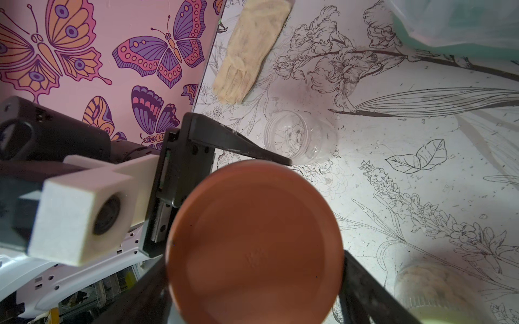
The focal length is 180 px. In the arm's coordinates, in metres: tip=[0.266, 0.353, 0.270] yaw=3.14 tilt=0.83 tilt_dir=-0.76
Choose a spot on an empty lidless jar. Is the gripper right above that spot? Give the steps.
Empty lidless jar: pixel (298, 137)
Spot straight below the gripper: (256, 262)
Offset right in the image ≈ -0.039 m (measured in the arm's xy plane; from this camera angle, the point appears right of the landing spot)
Offset up in the image ≈ 0.085 m
Image right, in the arm's axes = (cos(yaw), sin(yaw)) = (cos(3.14), sin(3.14)) = (-1.000, 0.002)
Image up, in the arm's axes = (-sin(yaw), cos(yaw)) = (-0.002, -1.000)
Move = offset right * image right + offset up * image up = -0.039 * (-1.000, 0.002) + 0.085 * (-0.002, -1.000) = (0.039, -0.085) m
New position = tip + move = (0.266, 0.353) + (0.039, -0.085) = (0.305, 0.268) m
Length of the move = sqrt(0.039^2 + (-0.085)^2) = 0.094 m
Lined up (within 0.02 m)? 0.094 >= 0.02, so no
